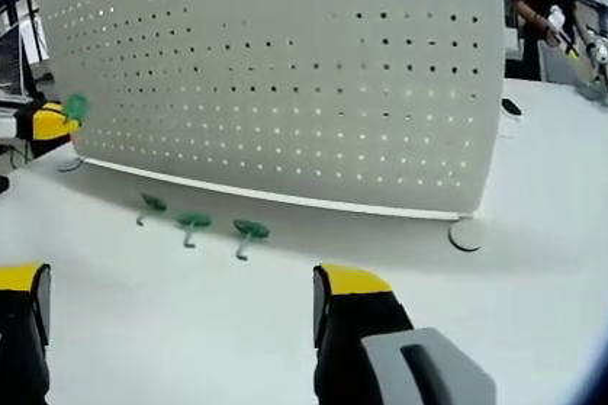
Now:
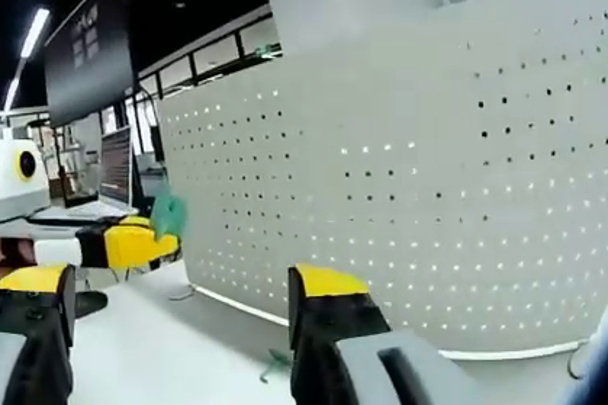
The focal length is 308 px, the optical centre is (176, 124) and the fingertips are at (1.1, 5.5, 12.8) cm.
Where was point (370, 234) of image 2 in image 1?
[254, 102]
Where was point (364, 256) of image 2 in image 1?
[250, 122]
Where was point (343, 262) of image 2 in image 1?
[230, 128]
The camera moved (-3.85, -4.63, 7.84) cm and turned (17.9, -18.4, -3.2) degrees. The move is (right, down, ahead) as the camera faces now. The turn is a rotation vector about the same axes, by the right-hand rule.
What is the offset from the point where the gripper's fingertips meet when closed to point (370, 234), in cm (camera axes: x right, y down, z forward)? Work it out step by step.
Match in image 1: (254, 102)
Lens distortion: too large to triangulate
Depth by eye: about 26.5 cm
Right of the camera: about 20.7 cm
Down from the camera: about 11.7 cm
Offset = (right, down, depth) - fingertips = (20.7, 11.7, 26.5) - (1.1, 5.5, 12.8) = (19.6, 6.2, 13.7) cm
Between the fingers? no
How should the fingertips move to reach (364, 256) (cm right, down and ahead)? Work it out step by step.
Match in image 1: (250, 122)
Lens distortion: too large to triangulate
Depth by eye: about 26.9 cm
Right of the camera: about 20.7 cm
Down from the camera: about 14.4 cm
Offset = (right, down, depth) - fingertips = (20.7, 14.4, 26.9) - (1.1, 5.5, 12.8) = (19.6, 8.9, 14.1) cm
Between the fingers? no
